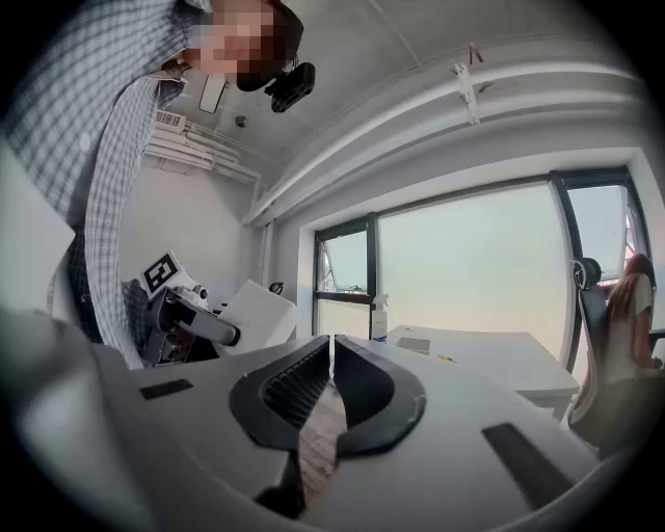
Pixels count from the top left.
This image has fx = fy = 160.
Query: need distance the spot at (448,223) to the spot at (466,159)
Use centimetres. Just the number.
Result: 50.7
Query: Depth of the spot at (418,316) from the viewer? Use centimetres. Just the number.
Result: 117.7
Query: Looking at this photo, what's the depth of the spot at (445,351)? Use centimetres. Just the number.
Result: 50.3
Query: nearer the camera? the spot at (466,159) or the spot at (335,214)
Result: spot at (466,159)
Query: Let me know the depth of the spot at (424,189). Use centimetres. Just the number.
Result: 102.8
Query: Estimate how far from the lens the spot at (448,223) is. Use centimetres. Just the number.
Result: 107.3
